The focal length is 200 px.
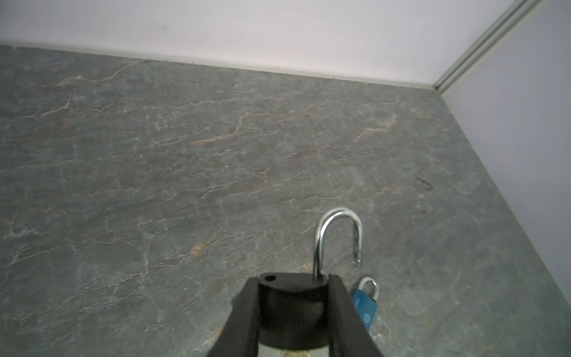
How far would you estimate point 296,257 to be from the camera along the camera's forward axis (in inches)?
12.20

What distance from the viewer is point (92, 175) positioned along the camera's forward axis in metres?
0.291

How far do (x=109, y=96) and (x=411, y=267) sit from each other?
23.51 inches

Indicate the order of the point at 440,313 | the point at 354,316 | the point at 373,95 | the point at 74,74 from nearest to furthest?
the point at 354,316 → the point at 440,313 → the point at 74,74 → the point at 373,95

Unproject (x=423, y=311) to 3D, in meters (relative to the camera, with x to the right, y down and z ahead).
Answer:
(0.215, 0.203, 0.320)

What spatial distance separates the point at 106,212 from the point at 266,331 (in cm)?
30.9

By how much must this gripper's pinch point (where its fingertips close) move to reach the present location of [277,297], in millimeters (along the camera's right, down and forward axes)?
(-4, -4, -11)

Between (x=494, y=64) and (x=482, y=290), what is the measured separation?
543 mm

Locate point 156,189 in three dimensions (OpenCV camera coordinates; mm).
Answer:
(-201, 20, 303)

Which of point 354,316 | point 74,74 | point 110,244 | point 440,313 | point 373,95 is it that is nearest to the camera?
point 354,316

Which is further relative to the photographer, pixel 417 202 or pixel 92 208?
pixel 417 202

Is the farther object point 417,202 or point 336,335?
point 417,202

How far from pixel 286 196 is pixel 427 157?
37.1 cm

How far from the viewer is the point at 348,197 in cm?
38.0

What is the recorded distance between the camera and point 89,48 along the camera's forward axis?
0.385 m

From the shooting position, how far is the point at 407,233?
0.376 meters

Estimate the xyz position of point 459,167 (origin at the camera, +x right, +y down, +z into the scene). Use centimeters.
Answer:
(42.0, -1.8, 49.5)

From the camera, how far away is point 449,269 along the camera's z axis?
0.365 metres

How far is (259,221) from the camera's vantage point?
12.61 inches

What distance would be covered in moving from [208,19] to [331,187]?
0.396m

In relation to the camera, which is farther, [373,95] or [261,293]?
[373,95]

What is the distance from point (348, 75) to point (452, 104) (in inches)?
13.92

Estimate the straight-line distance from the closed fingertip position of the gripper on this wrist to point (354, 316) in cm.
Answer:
3.5

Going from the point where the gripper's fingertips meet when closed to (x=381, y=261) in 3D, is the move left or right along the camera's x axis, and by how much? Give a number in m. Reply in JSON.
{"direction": "right", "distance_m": 0.157}

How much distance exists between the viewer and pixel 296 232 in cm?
32.6

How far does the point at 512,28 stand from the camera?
50.1 centimetres

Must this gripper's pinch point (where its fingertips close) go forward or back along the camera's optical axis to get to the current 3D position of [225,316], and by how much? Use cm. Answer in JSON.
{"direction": "forward", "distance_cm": 16.4}
